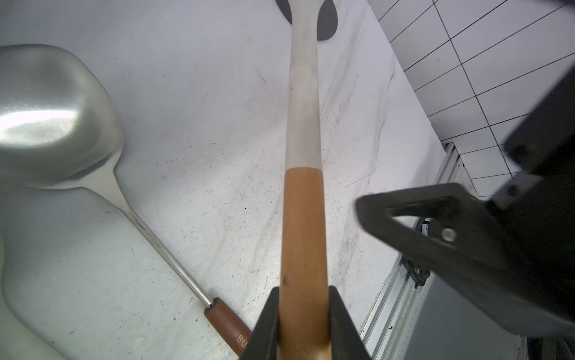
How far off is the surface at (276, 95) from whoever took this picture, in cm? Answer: approximately 30.2 cm
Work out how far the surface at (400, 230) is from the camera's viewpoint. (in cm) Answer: approximately 8.2 cm
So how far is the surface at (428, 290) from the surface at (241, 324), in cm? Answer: approximately 38.9 cm
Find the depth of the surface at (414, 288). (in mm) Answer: approximately 394 mm
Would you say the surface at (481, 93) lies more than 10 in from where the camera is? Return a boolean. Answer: true
